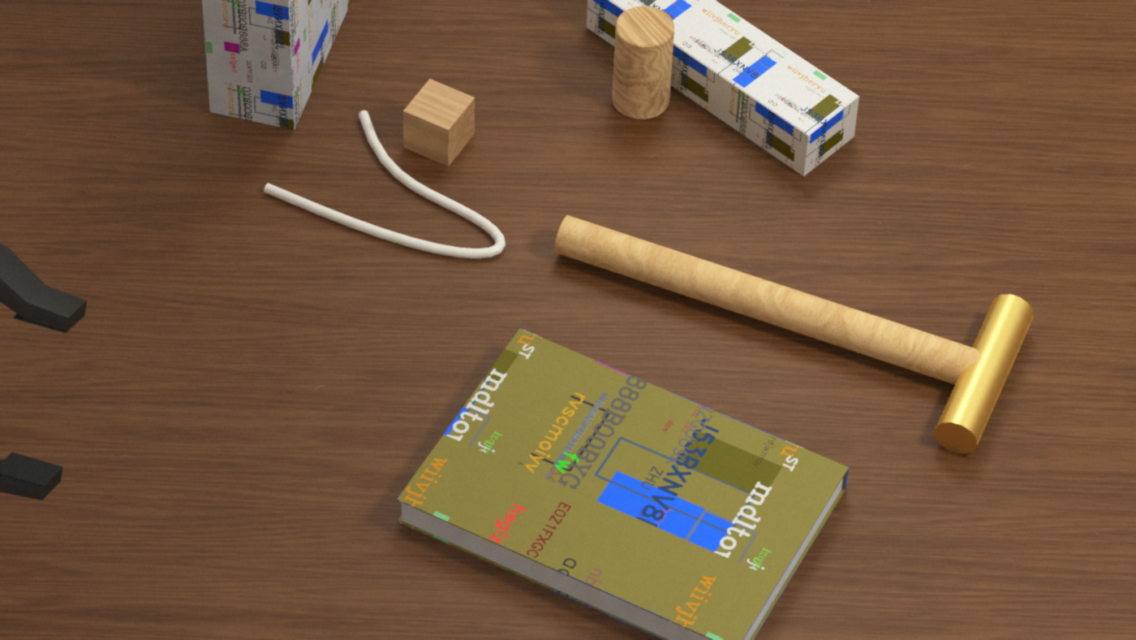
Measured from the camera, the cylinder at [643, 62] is 7.3 feet away.
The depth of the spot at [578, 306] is 7.0 feet.
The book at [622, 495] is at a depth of 6.6 feet.
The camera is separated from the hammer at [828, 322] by 6.9 feet.
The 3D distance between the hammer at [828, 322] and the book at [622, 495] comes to 0.6 feet.
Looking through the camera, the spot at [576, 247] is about 7.1 feet away.
